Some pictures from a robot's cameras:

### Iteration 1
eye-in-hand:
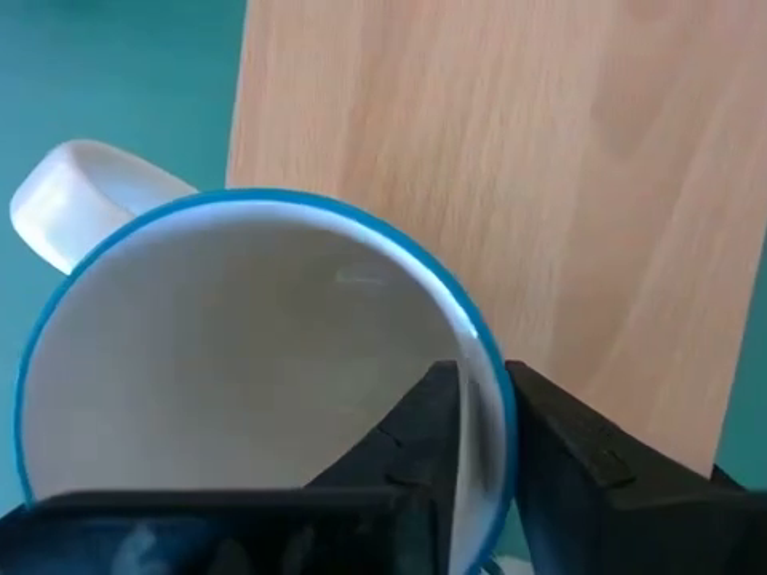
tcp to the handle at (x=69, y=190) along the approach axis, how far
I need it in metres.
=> 0.006 metres

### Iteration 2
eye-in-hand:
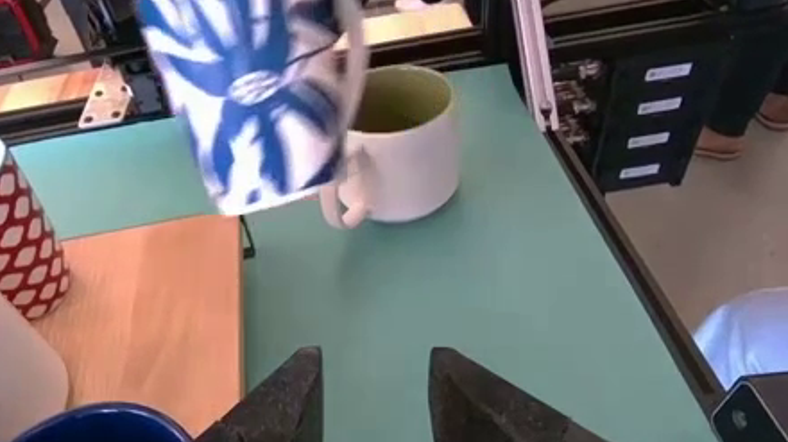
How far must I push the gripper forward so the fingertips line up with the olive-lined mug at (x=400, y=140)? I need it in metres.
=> 0.310 metres
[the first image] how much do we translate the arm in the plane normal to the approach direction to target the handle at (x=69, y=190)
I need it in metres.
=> Left 0.082 metres, up 0.040 metres
